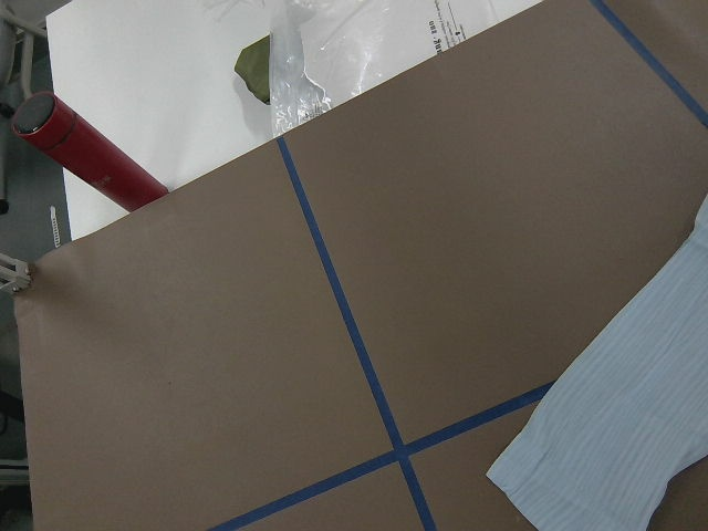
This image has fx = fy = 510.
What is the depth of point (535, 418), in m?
0.446
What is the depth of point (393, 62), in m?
0.763
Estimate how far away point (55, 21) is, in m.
1.059
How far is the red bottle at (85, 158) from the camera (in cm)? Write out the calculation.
Actual size ≈ 6.2 cm
Edges: (73, 174), (104, 136)
Size in pixels = √((104 − 73)² + (174 − 136)²) = 49 px
Distance from the camera = focal length × actual size ÷ size in pixels = 510 × 6.2 ÷ 49 = 64.5 cm
